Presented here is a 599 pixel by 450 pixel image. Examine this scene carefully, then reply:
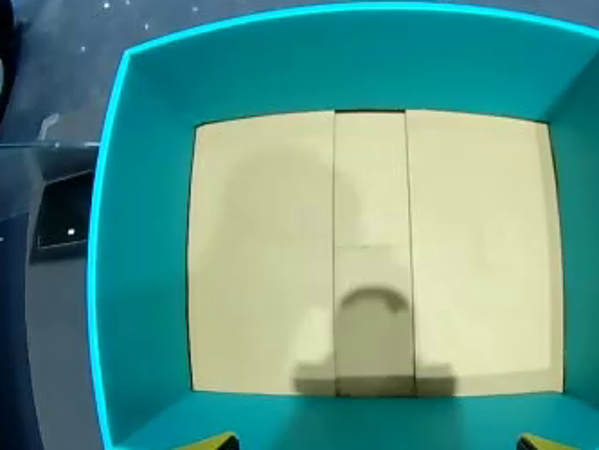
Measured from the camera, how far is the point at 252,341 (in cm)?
33.5

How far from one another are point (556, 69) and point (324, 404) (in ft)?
1.11

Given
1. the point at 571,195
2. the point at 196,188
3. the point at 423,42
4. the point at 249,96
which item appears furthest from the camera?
the point at 196,188

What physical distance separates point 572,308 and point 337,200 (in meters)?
0.23

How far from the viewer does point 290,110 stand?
1.188 ft

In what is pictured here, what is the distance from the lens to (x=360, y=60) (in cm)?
28.2

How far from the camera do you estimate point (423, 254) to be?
1.040ft

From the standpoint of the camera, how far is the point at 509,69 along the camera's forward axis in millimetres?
257

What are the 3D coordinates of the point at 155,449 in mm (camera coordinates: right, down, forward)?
(-104, 136, 207)

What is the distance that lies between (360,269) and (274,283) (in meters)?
0.08

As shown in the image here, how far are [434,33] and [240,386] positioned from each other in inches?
13.18

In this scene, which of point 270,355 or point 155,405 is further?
point 270,355

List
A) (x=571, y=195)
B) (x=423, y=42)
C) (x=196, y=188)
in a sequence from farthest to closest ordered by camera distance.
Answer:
(x=196, y=188)
(x=571, y=195)
(x=423, y=42)

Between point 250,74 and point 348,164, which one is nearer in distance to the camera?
point 250,74

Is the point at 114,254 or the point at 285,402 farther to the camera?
the point at 285,402

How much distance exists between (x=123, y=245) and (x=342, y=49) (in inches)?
8.50

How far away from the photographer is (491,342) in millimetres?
289

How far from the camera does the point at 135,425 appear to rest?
0.24 metres

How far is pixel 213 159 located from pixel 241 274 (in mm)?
121

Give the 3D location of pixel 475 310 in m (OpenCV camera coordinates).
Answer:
(0.151, 0.072, 0.298)

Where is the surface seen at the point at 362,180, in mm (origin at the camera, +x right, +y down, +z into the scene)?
(55, -40, 341)

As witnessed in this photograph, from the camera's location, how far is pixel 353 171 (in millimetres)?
344

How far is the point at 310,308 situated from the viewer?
32.9cm
